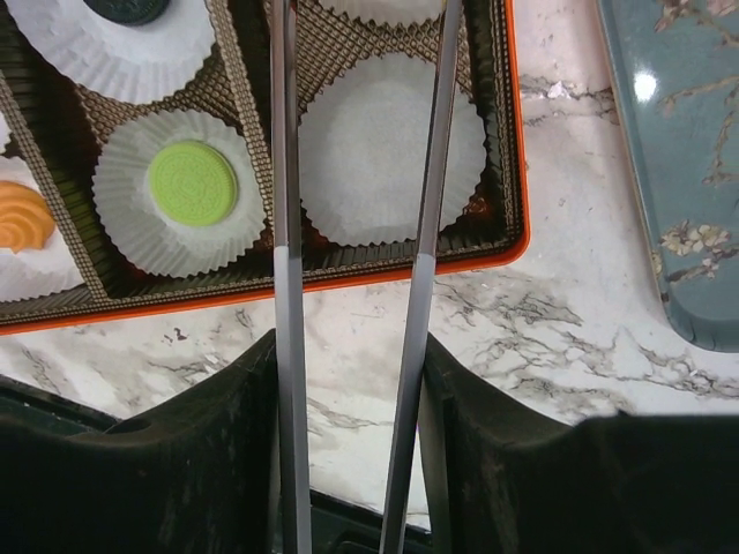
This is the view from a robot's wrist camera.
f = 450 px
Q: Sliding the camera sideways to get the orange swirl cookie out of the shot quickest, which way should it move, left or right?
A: right
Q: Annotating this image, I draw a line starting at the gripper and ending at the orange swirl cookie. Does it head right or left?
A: left
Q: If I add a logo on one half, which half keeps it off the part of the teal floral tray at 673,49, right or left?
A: left
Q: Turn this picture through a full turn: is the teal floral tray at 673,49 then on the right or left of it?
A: right
